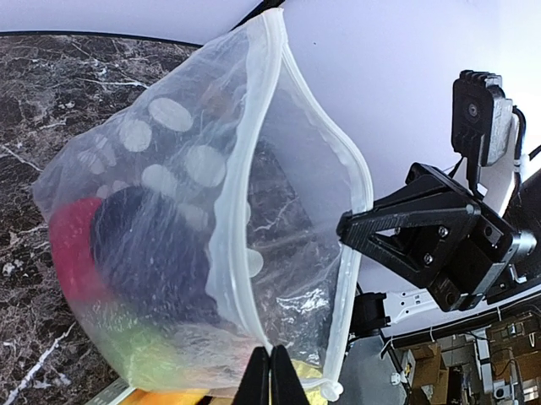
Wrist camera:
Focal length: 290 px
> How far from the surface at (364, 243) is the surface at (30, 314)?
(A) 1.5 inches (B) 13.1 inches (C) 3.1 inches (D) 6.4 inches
(B) 13.1 inches
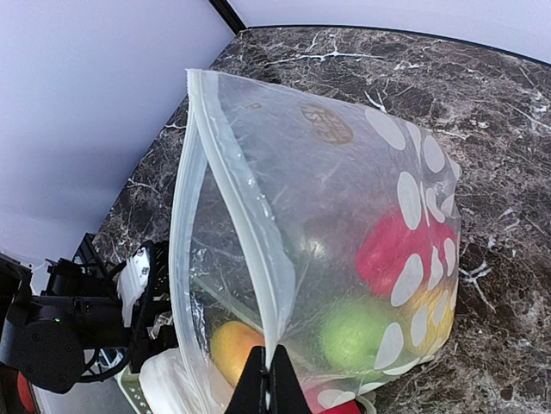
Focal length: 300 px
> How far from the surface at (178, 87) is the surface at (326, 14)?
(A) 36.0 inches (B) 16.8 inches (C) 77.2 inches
(B) 16.8 inches
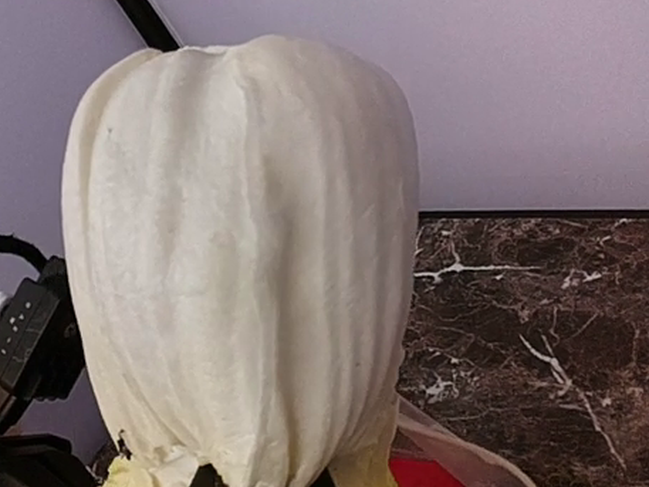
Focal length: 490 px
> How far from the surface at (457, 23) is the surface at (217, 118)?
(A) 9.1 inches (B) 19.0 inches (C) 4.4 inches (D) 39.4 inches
(B) 19.0 inches
